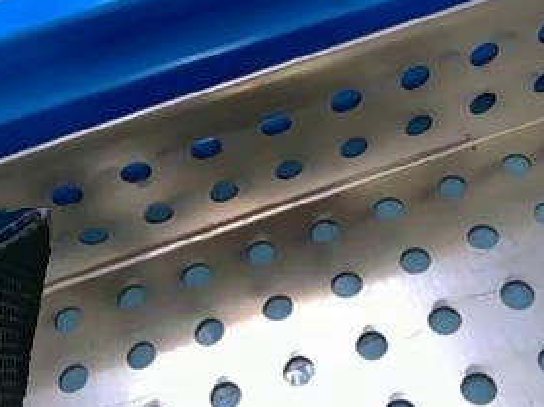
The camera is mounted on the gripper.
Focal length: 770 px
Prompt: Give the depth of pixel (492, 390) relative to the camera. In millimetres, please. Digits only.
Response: 146

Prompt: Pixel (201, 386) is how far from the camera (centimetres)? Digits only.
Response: 15.6

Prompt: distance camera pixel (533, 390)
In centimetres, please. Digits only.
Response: 14.4

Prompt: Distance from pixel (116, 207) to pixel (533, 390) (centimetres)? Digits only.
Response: 8.9

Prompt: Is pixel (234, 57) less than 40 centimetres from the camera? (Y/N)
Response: Y

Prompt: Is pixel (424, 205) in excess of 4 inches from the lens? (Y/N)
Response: Y

